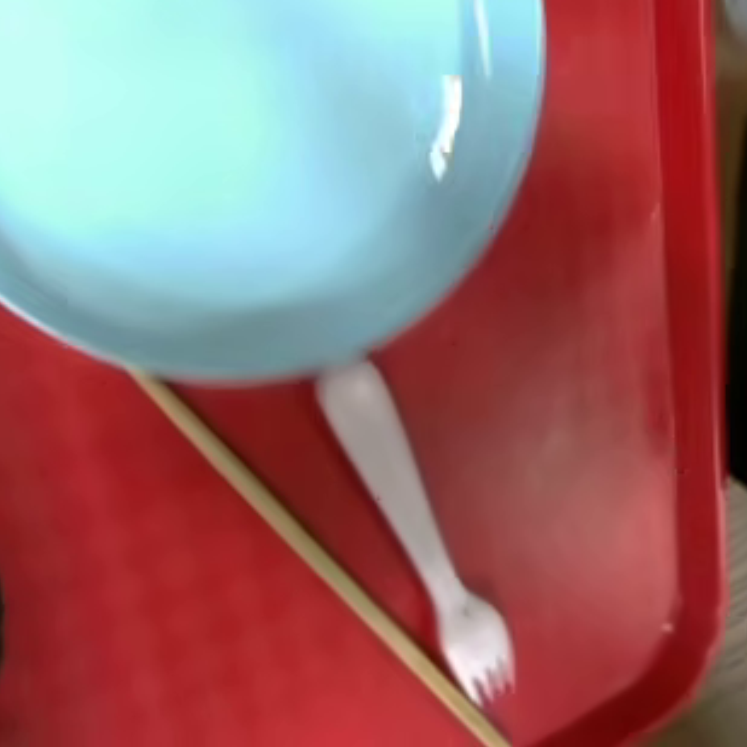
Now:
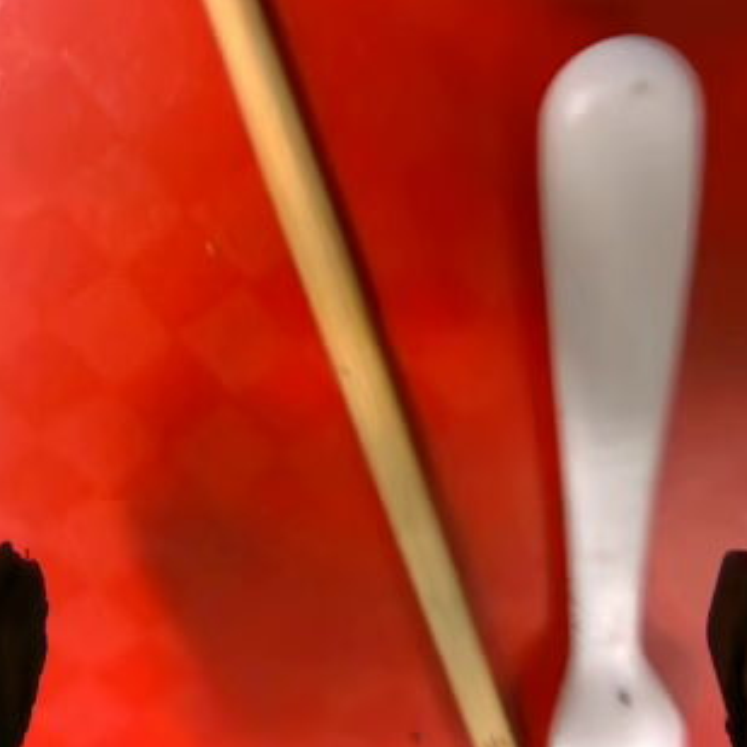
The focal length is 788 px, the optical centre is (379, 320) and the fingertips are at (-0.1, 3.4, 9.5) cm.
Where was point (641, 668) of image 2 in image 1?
[469, 596]
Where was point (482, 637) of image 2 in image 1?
[391, 617]
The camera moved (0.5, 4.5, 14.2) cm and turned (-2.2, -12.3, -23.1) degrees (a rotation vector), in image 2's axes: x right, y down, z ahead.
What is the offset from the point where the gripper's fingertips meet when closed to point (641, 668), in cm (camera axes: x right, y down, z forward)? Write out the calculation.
In image 1: (469, 596)
Lens distortion: small
Corrected for the turn = (469, 596) rotated by (2.2, 12.3, 23.1) degrees = (525, 619)
Disparity in x = 525 - 641 = -116 px
Pixels from centre = 525 - 379 = 146 px
Depth = (focal length * move right - pixels from centre * move ahead) / disparity = (788 * 0.5 - 146 * 14.2) / (-116) = (394 - 2073.2) / (-116) = -1679.2 / (-116) = 14.5 cm
Right of the camera = (x - centre x) * depth / focal length = (641 - 379) * 14.5 / 788 = 4.8 cm
Down from the camera = (y - centre y) * depth / focal length = (668 - 320) * 14.5 / 788 = 6.4 cm
Offset = (right, down, depth) - fingertips = (4.8, 6.4, 14.5) - (-0.1, 3.4, 9.5) = (4.9, 3.0, 5.0) cm
Would the fingertips close on that exact spot? no
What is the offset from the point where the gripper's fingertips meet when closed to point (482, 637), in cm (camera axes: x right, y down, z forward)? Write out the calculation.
In image 1: (391, 617)
Lens distortion: small
Corrected for the turn = (391, 617) rotated by (2.2, 12.3, 23.1) degrees = (444, 601)
Disparity in x = 444 - 482 = -38 px
Pixels from centre = 444 - 379 = 65 px
Depth = (focal length * move right - pixels from centre * move ahead) / disparity = (788 * 0.5 - 65 * 14.2) / (-38) = (394 - 923) / (-38) = -529 / (-38) = 13.9 cm
Right of the camera = (x - centre x) * depth / focal length = (482 - 379) * 13.9 / 788 = 1.8 cm
Down from the camera = (y - centre y) * depth / focal length = (637 - 320) * 13.9 / 788 = 5.6 cm
Offset = (right, down, depth) - fingertips = (1.8, 5.6, 13.9) - (-0.1, 3.4, 9.5) = (1.9, 2.2, 4.4) cm
Would the fingertips close on that exact spot? no
